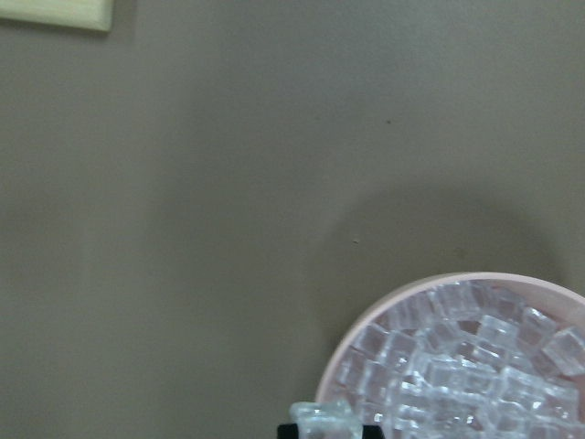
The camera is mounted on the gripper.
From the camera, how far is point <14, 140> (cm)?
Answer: 35.4 cm.
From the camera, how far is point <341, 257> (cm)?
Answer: 33.7 cm.
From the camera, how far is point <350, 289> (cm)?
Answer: 33.9 cm.
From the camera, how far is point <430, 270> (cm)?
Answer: 33.3 cm.
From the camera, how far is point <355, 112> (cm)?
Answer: 32.7 cm.
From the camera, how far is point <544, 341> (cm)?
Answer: 27.4 cm.
